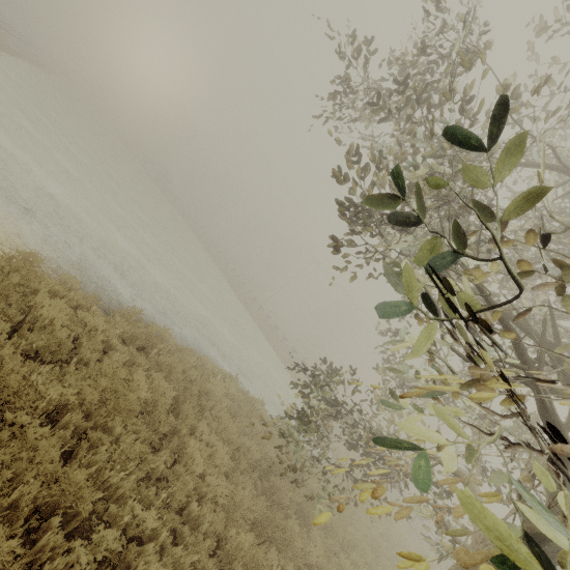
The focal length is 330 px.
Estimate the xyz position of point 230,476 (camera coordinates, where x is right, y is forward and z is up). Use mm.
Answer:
(-1136, 6693, -3944)

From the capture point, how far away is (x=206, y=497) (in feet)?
18.0

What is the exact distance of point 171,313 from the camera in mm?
12591

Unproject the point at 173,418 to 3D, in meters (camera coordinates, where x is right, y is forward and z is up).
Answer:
(-2.23, 6.43, -2.65)

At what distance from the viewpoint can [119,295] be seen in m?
9.55

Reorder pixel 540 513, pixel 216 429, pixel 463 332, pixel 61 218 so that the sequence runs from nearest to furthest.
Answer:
pixel 540 513
pixel 463 332
pixel 216 429
pixel 61 218

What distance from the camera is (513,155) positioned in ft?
4.10

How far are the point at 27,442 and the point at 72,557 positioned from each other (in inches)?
50.1

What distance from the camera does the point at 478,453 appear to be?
51.6 inches

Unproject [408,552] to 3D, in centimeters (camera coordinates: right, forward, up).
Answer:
(45, 120, -98)

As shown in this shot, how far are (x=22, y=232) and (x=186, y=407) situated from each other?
5.62 metres

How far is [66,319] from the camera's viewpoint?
5.56 metres

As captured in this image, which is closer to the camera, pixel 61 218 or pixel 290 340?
pixel 61 218

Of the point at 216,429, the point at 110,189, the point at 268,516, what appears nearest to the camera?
the point at 268,516

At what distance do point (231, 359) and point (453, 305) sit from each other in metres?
14.8

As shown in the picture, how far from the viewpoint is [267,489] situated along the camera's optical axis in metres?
7.37

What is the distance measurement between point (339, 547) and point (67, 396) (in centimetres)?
822

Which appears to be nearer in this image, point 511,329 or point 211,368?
point 511,329

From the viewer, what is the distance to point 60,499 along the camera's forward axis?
3.40 meters

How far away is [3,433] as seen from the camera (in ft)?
11.4

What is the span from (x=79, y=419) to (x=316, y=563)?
5.55 m

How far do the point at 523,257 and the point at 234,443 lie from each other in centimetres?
662
